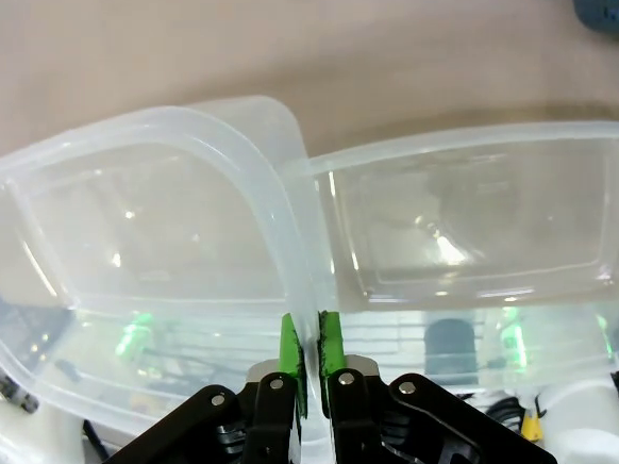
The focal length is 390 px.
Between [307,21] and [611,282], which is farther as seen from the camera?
[611,282]

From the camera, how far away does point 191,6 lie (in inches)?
11.29

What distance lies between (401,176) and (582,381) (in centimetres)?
32.4

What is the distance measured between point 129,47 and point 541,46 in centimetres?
36.3

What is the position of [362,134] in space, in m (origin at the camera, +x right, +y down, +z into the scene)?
(0.044, -0.081, 0.313)

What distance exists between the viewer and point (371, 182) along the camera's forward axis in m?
0.331

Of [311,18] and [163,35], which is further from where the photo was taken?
[163,35]

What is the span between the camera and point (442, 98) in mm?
283

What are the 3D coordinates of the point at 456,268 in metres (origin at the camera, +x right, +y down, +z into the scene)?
(0.141, 0.034, 0.350)

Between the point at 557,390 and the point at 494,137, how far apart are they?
309 millimetres

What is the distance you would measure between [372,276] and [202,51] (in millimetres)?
264

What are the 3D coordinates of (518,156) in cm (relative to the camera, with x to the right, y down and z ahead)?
(17.5, -6.4, 28.8)

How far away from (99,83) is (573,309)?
550 mm

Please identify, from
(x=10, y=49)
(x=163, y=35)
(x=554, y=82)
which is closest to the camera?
(x=554, y=82)

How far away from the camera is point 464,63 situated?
265mm

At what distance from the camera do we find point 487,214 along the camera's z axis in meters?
0.318

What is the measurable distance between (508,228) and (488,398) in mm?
431

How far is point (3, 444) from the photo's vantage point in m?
0.404

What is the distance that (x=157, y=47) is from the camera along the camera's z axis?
31.1 cm

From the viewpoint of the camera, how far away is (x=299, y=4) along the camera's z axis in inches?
10.69

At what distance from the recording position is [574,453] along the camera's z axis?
302mm

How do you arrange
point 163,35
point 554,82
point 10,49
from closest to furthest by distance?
point 554,82, point 163,35, point 10,49

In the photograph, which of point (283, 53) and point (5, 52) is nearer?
point (283, 53)
